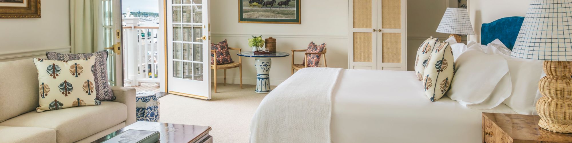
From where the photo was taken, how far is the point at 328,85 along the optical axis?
2.84m

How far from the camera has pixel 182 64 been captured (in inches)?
214

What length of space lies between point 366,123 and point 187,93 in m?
3.56

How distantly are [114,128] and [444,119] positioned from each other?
226 cm

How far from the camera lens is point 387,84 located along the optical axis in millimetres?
2943

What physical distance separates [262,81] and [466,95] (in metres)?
3.59

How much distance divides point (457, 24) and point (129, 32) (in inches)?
176

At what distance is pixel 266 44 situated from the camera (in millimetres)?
5797

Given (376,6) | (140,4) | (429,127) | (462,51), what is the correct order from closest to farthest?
1. (429,127)
2. (462,51)
3. (376,6)
4. (140,4)

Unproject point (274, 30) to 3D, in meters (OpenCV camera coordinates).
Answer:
(-0.18, -0.61, 6.11)

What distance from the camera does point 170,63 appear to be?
552 centimetres

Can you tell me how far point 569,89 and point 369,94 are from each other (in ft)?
3.53

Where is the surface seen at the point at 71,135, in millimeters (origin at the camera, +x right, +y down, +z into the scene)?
(-1357, 405, 2584)

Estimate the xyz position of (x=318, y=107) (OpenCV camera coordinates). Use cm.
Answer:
(19, 21, 238)

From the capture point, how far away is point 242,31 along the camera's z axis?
6.25 meters

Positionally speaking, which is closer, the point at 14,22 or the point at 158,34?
the point at 14,22

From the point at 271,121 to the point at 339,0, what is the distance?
12.2 feet

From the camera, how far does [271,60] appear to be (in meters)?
6.16

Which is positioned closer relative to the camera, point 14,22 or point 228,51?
point 14,22

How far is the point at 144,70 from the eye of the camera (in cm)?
645

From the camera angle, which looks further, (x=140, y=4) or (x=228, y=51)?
(x=140, y=4)

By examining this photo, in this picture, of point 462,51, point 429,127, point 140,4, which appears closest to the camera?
point 429,127

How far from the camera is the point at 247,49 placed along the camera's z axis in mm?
6285
